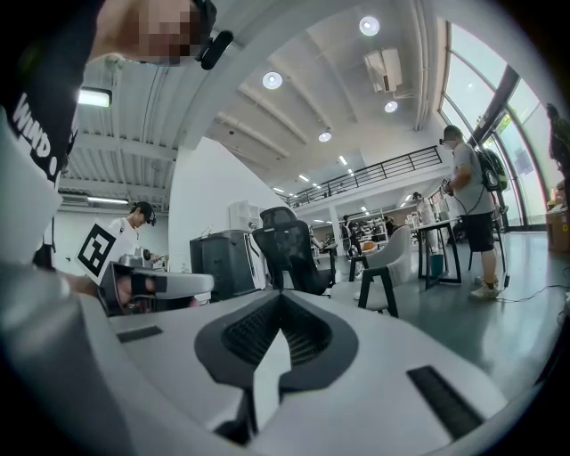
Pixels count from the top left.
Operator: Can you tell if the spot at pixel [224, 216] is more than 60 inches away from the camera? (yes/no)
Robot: yes
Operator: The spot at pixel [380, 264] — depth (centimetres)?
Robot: 81.7 centimetres
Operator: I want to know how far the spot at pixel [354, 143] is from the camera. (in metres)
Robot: 4.971 metres
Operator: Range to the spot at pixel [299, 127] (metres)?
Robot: 5.311 metres
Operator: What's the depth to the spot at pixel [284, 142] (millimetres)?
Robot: 5938 millimetres
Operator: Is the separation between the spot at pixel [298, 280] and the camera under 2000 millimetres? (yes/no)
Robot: yes
